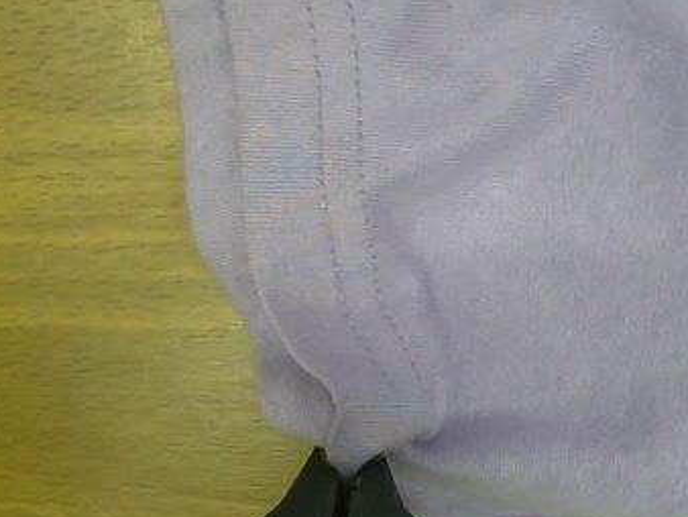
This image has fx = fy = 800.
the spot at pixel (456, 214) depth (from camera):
13.9 cm
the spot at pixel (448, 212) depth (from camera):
13.9 cm
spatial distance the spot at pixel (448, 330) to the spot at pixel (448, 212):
2.1 cm
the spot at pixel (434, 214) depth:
13.9 cm
